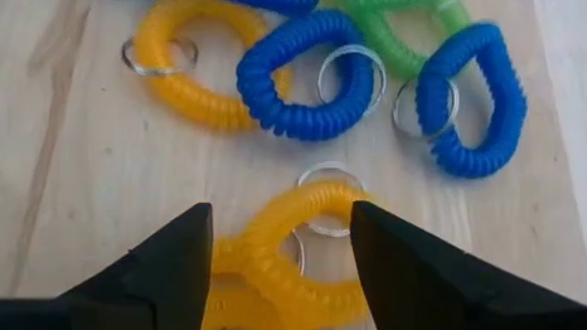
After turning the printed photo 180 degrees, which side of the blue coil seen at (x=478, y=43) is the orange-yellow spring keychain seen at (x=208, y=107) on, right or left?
Right.

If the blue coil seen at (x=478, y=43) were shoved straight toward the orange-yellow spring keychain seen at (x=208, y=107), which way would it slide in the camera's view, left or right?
Left.

